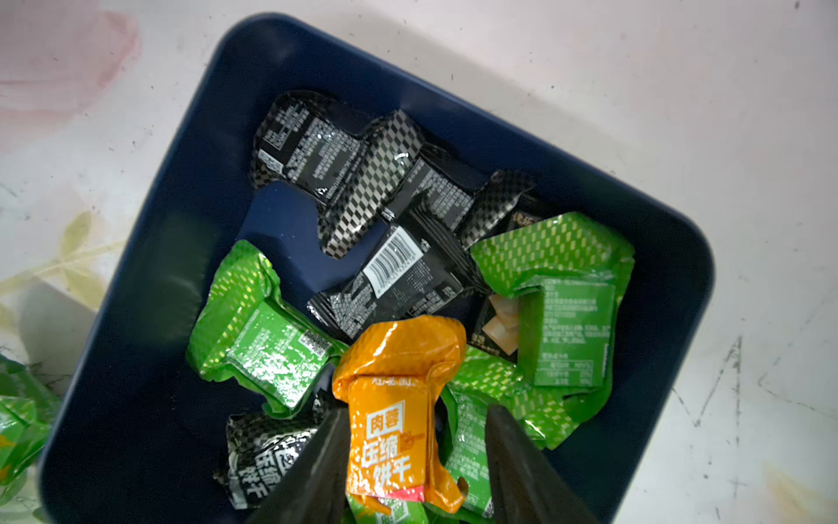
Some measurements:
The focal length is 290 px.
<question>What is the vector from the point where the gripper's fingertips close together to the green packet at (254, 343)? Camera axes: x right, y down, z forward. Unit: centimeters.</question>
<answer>[-7.6, -1.3, 4.3]</answer>
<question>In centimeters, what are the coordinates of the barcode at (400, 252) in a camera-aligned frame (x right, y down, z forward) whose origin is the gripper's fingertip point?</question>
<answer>[-0.6, -5.3, 2.3]</answer>
